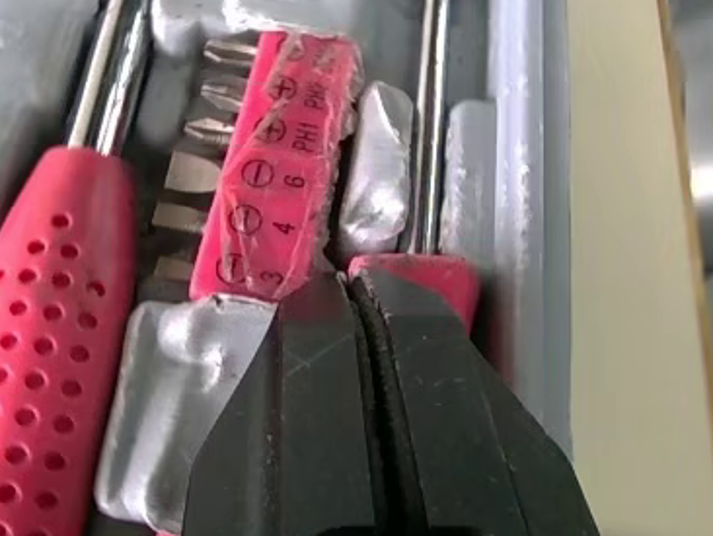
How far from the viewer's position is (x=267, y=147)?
11.4cm

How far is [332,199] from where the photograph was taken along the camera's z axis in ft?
0.377

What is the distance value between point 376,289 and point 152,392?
0.110 feet

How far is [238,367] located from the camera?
10.3 centimetres

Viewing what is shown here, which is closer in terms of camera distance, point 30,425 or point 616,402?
point 30,425

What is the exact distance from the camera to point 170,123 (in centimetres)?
12.1

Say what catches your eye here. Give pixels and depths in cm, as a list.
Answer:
- hammer (47,336): 9.8 cm

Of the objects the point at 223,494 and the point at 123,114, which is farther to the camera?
the point at 123,114

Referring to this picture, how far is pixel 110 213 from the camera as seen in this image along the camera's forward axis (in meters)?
0.108

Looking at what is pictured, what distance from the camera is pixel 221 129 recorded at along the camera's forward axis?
117mm

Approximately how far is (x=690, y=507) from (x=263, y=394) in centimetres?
8.1

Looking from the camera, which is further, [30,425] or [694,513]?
[694,513]

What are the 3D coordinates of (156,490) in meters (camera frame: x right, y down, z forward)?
(-0.025, 0.027, 0.096)

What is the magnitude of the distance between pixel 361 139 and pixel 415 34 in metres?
0.026

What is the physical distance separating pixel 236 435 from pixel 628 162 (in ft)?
0.331

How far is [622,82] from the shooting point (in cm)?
15.0

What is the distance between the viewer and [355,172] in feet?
0.384

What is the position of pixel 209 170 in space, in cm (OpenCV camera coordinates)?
(-2.2, -1.5, 11.4)
